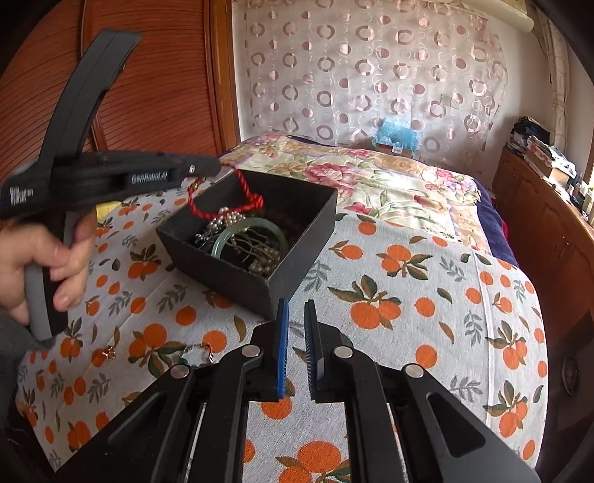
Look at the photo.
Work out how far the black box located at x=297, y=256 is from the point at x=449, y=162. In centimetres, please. approx 197.9cm
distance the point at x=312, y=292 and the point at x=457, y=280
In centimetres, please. My estimate is 15.6cm.
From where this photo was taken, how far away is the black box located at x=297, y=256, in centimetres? Around 17.0cm.
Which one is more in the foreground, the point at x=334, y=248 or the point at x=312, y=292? The point at x=312, y=292, it seems.
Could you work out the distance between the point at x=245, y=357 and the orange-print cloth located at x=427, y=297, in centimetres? Close to 17.9cm.
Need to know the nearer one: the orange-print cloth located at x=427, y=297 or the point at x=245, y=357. The point at x=245, y=357 is closer to the camera.
